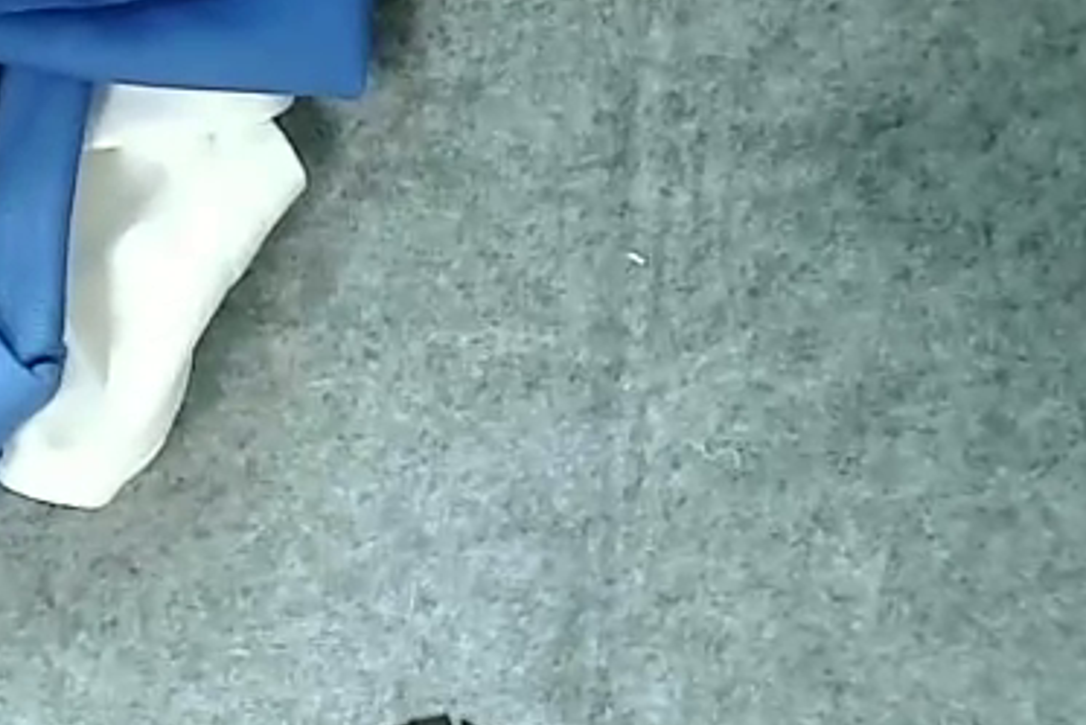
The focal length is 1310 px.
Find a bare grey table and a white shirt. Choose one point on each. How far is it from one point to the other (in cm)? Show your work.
Bare grey table: pixel (1003, 266), depth ≈ 22.4 cm
White shirt: pixel (161, 266), depth ≈ 22.4 cm
Gap across the image ≈ 14.3 cm
Depth gap = 22.4 − 22.4 = 0.0 cm
Distance = √(gap across the image² + depth gap²) = √(14.3² + 0.0²) = 14.3 cm
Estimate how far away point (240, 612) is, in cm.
25.9
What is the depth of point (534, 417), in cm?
24.2
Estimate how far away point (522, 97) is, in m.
0.232
